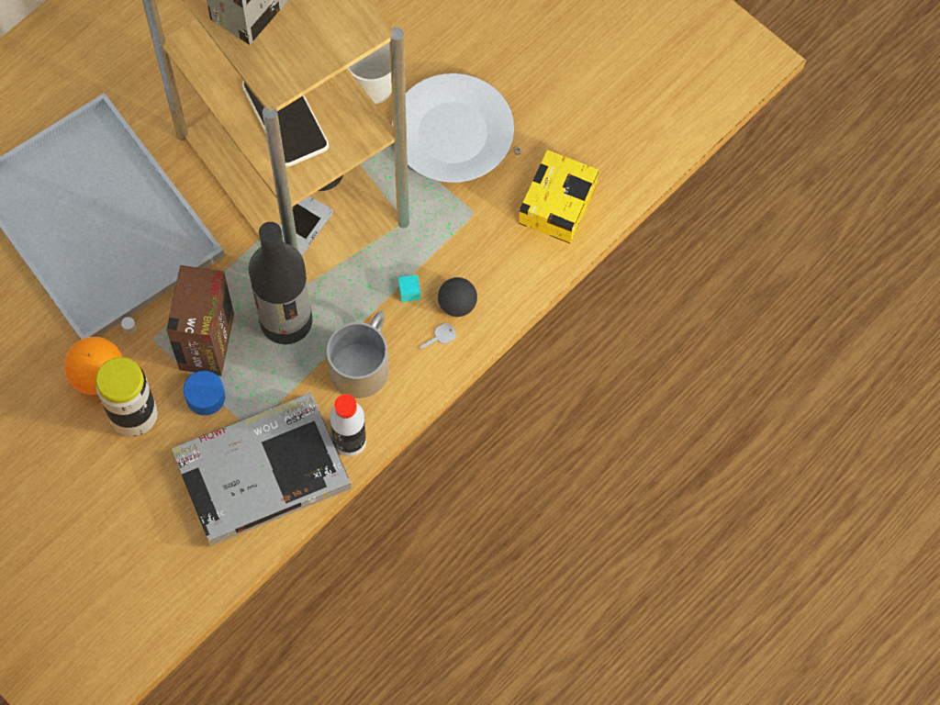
The distance between the lens and the mug @ (x=359, y=358) is 293 cm.
The distance from the camera to the box @ (x=558, y=196) is 297 cm.
Relative to the camera, the card @ (x=308, y=221) sits at a depth of 300 cm.
The estimated depth of pixel (x=281, y=637) from the camera is 370 cm.
The distance of the card @ (x=308, y=221) from the mug @ (x=359, y=358) is about 22 cm.
